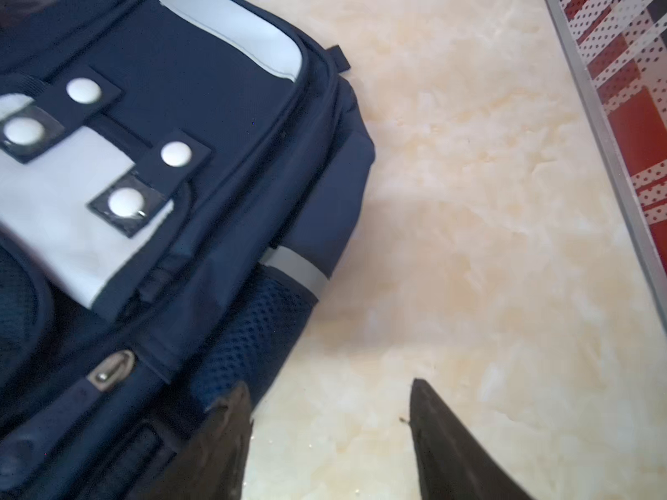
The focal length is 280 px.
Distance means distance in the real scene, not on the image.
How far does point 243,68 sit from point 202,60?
2.7cm

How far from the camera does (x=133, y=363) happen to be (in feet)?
0.391

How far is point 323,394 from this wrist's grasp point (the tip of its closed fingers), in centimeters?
8.6

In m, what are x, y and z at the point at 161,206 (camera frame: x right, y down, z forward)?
(-0.089, -0.021, 0.141)

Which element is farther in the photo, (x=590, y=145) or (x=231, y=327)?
(x=590, y=145)

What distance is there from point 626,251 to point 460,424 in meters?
0.242

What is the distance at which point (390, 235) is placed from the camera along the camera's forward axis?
0.207 meters

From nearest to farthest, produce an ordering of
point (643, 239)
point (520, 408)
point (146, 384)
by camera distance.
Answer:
1. point (146, 384)
2. point (520, 408)
3. point (643, 239)

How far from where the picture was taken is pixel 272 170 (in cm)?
16.2

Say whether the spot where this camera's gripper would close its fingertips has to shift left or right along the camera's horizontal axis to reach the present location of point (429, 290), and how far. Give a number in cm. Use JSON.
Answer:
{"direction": "right", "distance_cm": 6.9}

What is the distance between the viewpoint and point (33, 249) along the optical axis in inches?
4.84

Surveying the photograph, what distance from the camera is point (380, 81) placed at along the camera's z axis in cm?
25.0

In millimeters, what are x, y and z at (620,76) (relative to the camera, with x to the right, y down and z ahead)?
(264, -149, 268)

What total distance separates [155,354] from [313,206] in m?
0.104

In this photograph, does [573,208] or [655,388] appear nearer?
[655,388]

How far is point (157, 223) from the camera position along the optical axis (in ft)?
0.453

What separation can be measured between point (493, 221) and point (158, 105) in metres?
0.241

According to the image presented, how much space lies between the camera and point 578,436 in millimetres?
180

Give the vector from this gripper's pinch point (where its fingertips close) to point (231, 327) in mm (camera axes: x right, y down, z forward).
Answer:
(-47, -15, 40)

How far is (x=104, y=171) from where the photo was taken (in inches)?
5.65

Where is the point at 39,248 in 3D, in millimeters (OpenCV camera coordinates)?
(-136, -1, 124)

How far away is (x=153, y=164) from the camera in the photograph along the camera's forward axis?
0.149 metres

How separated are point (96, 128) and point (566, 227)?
0.326 meters

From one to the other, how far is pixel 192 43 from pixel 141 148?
3.22 inches

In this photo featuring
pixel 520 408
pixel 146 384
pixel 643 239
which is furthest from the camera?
pixel 643 239

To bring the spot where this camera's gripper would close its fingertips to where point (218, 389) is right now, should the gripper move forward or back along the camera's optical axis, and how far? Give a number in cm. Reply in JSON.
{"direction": "forward", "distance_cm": 3.1}

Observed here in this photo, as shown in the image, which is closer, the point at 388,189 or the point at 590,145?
the point at 388,189
